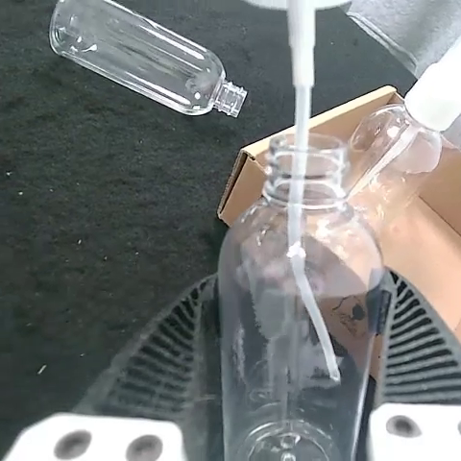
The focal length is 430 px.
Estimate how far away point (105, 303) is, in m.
0.188
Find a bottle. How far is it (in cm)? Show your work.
Pixel: (100, 34)
Endpoints: (132, 90), (163, 27)
Span in pixels = √((163 − 132)² + (90 − 27)²) = 70 px
Real span ≈ 4.1 cm
Depth = focal length × real span ÷ span in pixels = 430 × 4.1 ÷ 70 = 25.2 cm
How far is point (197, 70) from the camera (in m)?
0.254
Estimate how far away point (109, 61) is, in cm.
24.9
